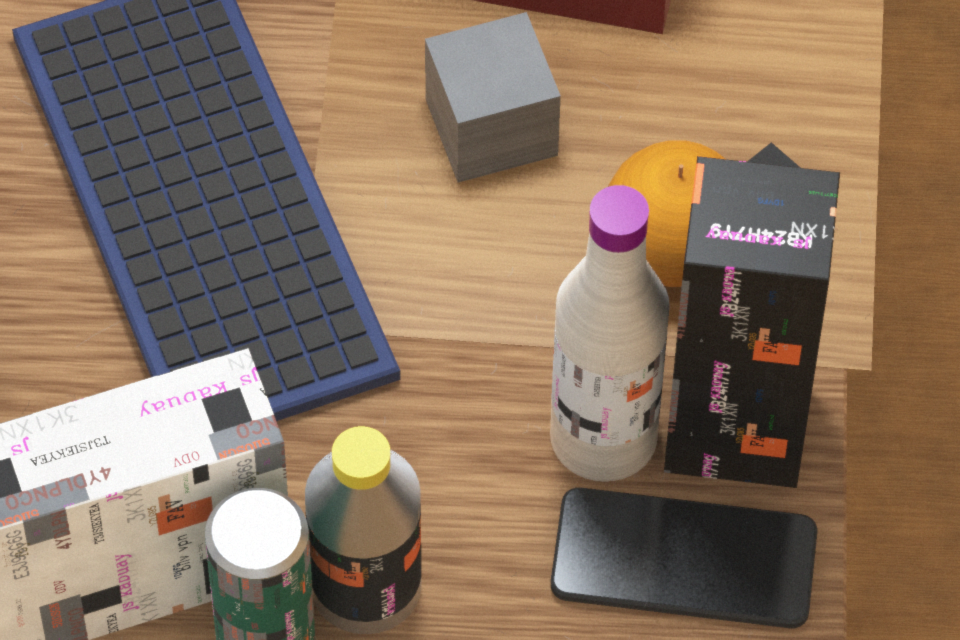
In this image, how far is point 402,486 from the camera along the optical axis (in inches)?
81.34

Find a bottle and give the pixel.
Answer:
(609, 346)

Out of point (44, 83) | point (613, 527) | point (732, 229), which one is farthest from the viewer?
point (44, 83)

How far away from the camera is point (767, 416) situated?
84.18 inches

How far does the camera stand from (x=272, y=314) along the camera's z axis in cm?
223.7

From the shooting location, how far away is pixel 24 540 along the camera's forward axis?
2.034 metres

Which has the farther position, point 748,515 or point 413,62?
point 413,62

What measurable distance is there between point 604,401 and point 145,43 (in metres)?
0.392

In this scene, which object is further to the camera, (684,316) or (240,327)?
(240,327)

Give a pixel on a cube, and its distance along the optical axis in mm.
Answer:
(492, 97), 2261 mm

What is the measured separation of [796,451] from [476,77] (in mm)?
291

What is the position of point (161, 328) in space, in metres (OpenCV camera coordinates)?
(-0.179, 0.005, 2.232)

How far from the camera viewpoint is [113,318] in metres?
2.255

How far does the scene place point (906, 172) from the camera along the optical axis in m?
3.374

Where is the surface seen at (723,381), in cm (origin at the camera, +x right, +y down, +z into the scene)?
(12.9, 3.3, 211.3)

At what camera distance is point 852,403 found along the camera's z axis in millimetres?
3256

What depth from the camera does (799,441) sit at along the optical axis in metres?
2.156

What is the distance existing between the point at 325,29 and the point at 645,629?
43.6 centimetres

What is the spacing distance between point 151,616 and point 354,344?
7.76 inches
